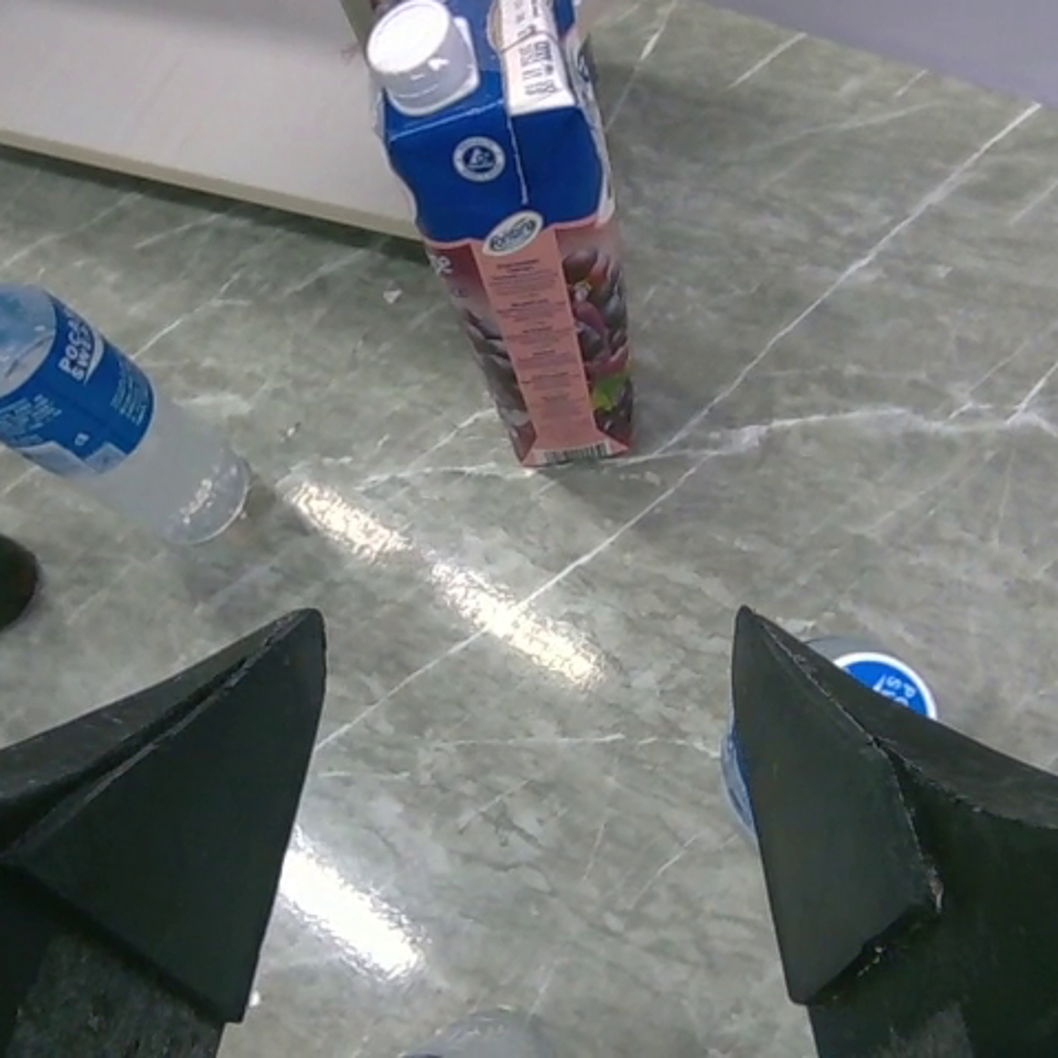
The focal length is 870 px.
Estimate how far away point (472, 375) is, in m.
0.50
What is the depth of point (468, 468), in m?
0.48
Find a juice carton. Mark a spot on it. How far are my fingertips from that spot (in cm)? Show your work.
Where the fingertips would meet: at (522, 632), depth ≈ 14.9 cm
Juice carton: at (490, 122), depth ≈ 26.4 cm
Ahead = object depth − fingertip depth = 26.4 − 14.9 = 11.5 cm
Right of the fingertips ≈ -1.4 cm
Down from the fingertips ≈ -14.1 cm
Straight-line distance = √(ahead² + right² + down²) = √(11.5² + (-1.4)² + (-14.1)²) = 18.2 cm
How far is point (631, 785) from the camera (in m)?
0.40
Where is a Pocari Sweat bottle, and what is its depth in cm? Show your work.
Location: (16, 362)
Edges: (13, 449), (93, 330)
Apparent size = √((93 − 13)² + (449 − 330)²) = 143 px
Actual size ≈ 6.1 cm
Depth = focal length × actual size ÷ apparent size = 870 × 6.1 ÷ 143 = 37.1 cm
